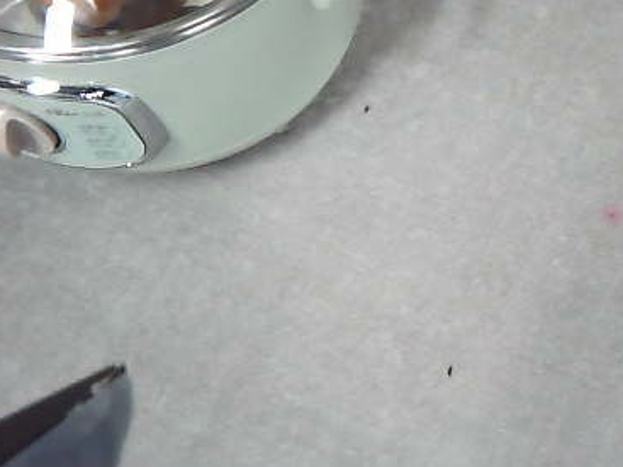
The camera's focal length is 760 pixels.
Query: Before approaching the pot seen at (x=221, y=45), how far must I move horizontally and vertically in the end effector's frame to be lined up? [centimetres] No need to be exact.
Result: 8 to the left, 3 up
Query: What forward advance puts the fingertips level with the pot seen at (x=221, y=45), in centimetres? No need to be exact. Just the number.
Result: 23
